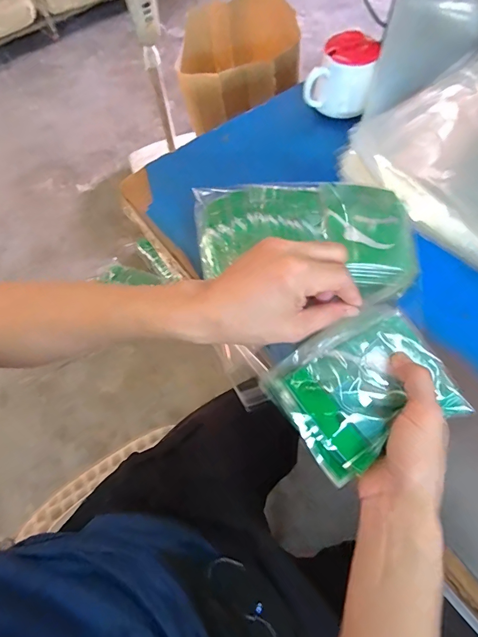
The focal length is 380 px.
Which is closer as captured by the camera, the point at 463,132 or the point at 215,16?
the point at 463,132

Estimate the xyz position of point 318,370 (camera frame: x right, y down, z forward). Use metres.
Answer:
(0.068, 0.045, 0.324)

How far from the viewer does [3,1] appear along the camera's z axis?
5.988ft

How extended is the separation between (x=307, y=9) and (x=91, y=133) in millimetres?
1335

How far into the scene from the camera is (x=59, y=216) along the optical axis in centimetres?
160.2

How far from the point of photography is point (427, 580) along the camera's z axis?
0.26m

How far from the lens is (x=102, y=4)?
2.03m

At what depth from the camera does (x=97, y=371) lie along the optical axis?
1.25 meters

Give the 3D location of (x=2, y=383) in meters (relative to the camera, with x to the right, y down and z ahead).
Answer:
(-0.791, 0.216, 1.271)

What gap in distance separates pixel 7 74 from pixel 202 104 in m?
1.72

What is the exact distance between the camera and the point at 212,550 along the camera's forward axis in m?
0.48

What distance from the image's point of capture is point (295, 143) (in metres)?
0.64

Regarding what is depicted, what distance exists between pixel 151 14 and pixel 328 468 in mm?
1306

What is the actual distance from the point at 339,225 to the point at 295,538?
843mm

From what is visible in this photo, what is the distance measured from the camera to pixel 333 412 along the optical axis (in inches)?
12.52

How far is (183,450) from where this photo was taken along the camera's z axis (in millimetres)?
565

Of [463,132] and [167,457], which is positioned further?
[463,132]

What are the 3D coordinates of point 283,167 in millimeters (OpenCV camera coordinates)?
(75, -257, 647)

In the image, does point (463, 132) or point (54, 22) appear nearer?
point (463, 132)

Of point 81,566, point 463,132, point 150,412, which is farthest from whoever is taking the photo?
point 150,412

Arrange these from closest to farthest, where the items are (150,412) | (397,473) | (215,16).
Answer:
(397,473), (215,16), (150,412)

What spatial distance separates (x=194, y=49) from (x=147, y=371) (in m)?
0.94
